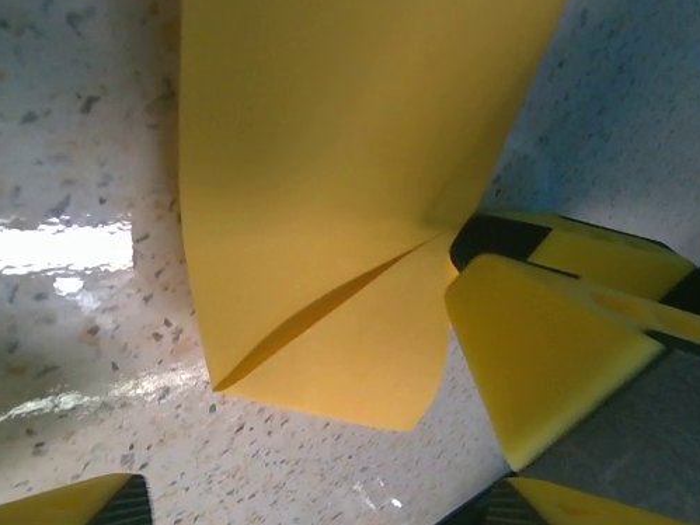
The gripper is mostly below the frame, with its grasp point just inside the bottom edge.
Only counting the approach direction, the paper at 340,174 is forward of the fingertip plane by 4 centimetres.
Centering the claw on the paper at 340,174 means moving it 0 centimetres to the right and 5 centimetres up.
